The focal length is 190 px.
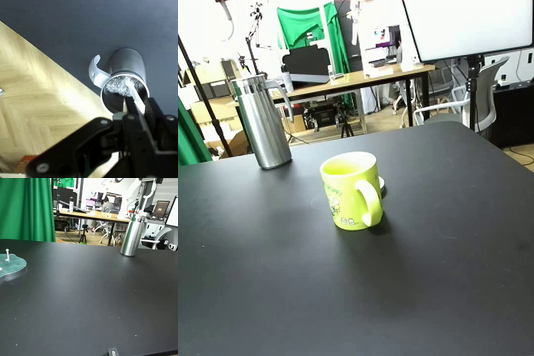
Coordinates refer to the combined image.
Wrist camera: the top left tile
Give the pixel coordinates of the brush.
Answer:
[135, 94]

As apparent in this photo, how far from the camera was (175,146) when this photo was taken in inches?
3.82

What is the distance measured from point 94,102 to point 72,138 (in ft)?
4.37

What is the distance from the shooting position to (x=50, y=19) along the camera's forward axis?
0.54m

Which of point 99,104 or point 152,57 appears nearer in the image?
point 152,57

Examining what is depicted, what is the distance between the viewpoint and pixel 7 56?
4.705ft

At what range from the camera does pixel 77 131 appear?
11.2 centimetres

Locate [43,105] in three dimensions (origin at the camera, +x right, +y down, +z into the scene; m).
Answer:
(-0.346, 0.129, 1.523)

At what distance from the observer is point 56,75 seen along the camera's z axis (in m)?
1.41

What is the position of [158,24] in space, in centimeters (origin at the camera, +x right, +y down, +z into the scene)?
(18.2, -16.8, 48.5)

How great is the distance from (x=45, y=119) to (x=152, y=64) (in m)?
1.20

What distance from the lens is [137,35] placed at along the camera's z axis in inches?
19.94

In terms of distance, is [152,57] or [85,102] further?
[85,102]

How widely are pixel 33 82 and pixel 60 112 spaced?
1.009 ft

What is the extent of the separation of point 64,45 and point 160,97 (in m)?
0.32

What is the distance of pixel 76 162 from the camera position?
9.0 cm

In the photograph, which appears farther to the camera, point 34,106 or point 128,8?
point 34,106

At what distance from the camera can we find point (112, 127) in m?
0.12
